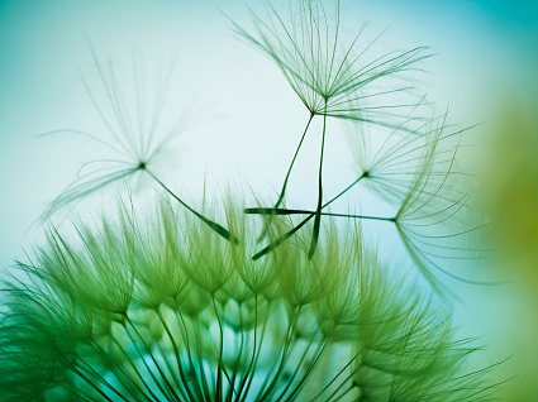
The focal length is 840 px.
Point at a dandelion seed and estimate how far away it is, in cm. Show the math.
Position in the image: (129, 134)
Opposite edges: (67, 209), (161, 67)
Apparent span = sqrt((161 - 67)**2 + (209 - 67)**2) = 170 px
Actual span ~ 1.5 cm
Depth = focal length * actual span / apparent span = 840 * 1.5 / 170 = 7.4 cm
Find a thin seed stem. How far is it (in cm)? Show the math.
Position in the image: (319, 191)
Opposite edges: (310, 258), (325, 97)
Apparent span = sqrt((325 - 310)**2 + (258 - 97)**2) = 162 px
Actual span ~ 1.3 cm
Depth = focal length * actual span / apparent span = 840 * 1.3 / 162 = 6.7 cm
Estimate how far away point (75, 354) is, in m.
0.063
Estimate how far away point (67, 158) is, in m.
0.073
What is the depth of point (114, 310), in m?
0.062
